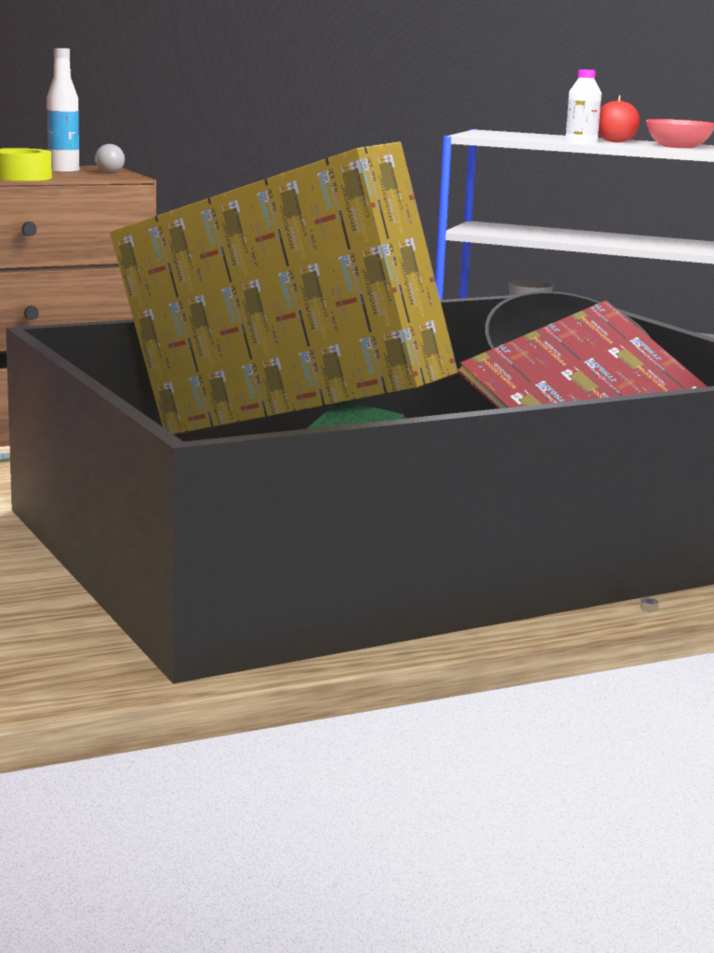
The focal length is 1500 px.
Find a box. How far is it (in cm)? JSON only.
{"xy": [286, 293], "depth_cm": 122.0}
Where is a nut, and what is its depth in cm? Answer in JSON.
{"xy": [649, 605], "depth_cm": 119.6}
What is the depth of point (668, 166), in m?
4.525
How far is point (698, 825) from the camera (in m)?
2.182
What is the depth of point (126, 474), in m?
1.076
